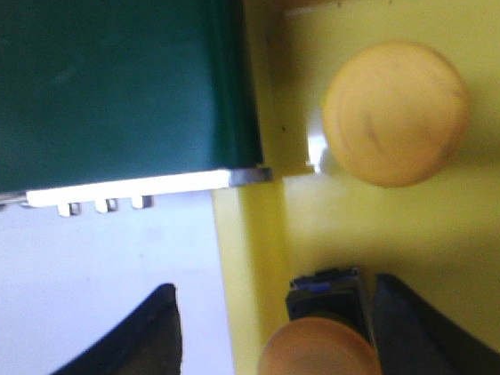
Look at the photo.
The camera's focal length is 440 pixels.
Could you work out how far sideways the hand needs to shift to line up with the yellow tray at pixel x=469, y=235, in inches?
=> Right: 3 inches
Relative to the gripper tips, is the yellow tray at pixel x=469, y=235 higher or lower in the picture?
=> Higher
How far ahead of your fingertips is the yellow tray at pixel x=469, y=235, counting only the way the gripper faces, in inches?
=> 3 inches
